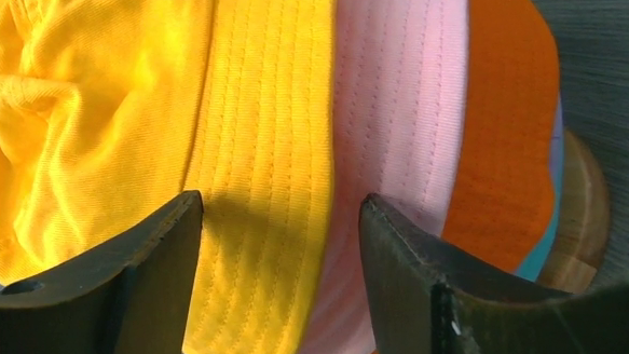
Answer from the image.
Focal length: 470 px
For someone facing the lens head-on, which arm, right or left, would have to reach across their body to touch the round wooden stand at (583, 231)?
Right
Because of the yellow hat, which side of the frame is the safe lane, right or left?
Right
